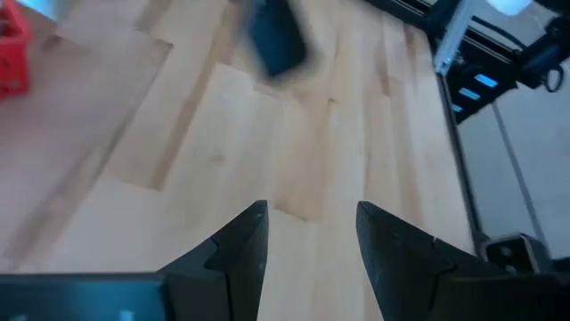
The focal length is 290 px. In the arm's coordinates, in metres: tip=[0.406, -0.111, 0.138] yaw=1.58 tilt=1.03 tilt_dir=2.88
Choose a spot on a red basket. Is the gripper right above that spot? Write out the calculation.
Red basket: pixel (16, 39)
Where the gripper would land: (230, 284)
Error right in the picture ≈ -0.159 m
Error up in the picture ≈ 0.111 m
Picture right, in the arm's axes = (cos(yaw), sin(yaw)) = (cos(1.58), sin(1.58)) = (-0.009, 1.000)
Picture up, in the arm's axes = (-sin(yaw), cos(yaw)) = (-1.000, -0.009)
Move = error right × picture right + error up × picture up = -0.159 × (-0.009, 1.000) + 0.111 × (-1.000, -0.009) = (-0.110, -0.160) m
New position = tip + move = (0.406, -0.111) + (-0.110, -0.160) = (0.296, -0.271) m
Length of the move = √((-0.110)² + (-0.160)²) = 0.194 m
Lined up (within 0.02 m)? 0.194 ≥ 0.02, so no
